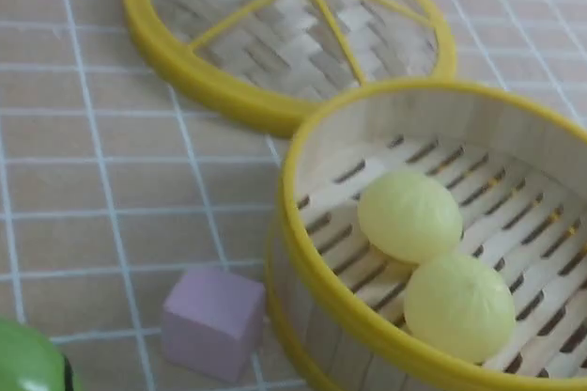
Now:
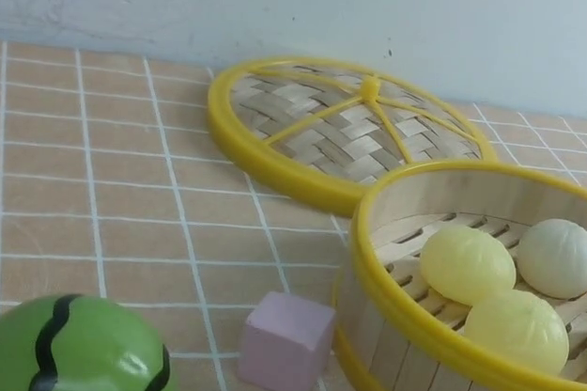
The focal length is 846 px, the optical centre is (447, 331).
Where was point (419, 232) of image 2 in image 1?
[361, 166]
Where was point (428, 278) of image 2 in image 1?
[367, 234]
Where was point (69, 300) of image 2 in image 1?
out of view
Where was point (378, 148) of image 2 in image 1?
[317, 48]
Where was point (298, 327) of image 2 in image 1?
[221, 311]
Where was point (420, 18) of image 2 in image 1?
out of view
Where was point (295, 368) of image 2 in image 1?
[223, 354]
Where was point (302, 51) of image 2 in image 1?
out of view
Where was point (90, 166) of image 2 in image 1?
out of view
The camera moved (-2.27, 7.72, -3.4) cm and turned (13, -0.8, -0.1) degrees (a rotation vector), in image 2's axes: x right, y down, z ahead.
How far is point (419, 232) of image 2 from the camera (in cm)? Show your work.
Same point in image 1: (361, 166)
Lens distortion: small
Without the rotation = (361, 166) rotated by (-13, 0.8, 0.1) degrees = (375, 360)
Shift in y = 360 - 232 = 128 px
Pixels from centre = 360 - 331 = 29 px
Depth = (focal length * move down - pixels from centre * move ahead) / shift = (846 * 7.72 - 29 * (-3.4)) / 128 = (6531.12 - (-98.6)) / 128 = 6629.72 / 128 = 51.8 cm
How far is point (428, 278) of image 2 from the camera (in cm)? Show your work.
Same point in image 1: (367, 234)
Lens distortion: small
Without the rotation = (367, 234) rotated by (-13, 0.8, 0.1) degrees = (379, 427)
Shift in y = 427 - 278 = 149 px
Pixels from centre = 427 - 331 = 96 px
Depth = (focal length * move down - pixels from centre * move ahead) / shift = (846 * 7.72 - 96 * (-3.4)) / 149 = (6531.12 - (-326.4)) / 149 = 6857.52 / 149 = 46.0 cm
